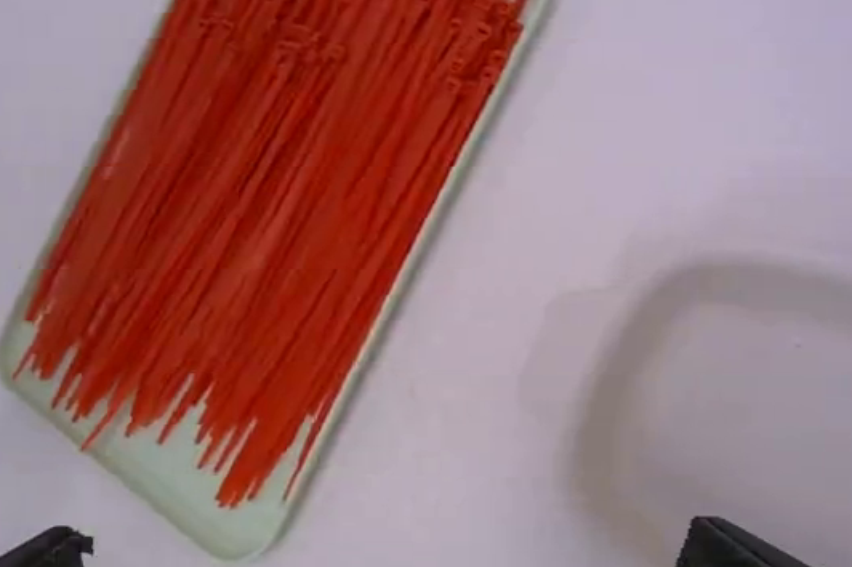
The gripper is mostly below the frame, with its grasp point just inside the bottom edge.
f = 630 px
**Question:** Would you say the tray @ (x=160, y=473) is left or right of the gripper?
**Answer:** Measured against the claw, the tray @ (x=160, y=473) lies left.

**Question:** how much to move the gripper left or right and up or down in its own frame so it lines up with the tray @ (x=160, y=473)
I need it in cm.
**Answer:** The alignment correction needed for the tray @ (x=160, y=473) in the tool frame is 13.5 cm left and 17.1 cm down.

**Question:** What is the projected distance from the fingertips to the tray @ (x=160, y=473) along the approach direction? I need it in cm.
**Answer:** The axial distance from the jaws to the tray @ (x=160, y=473) is 23.1 cm.

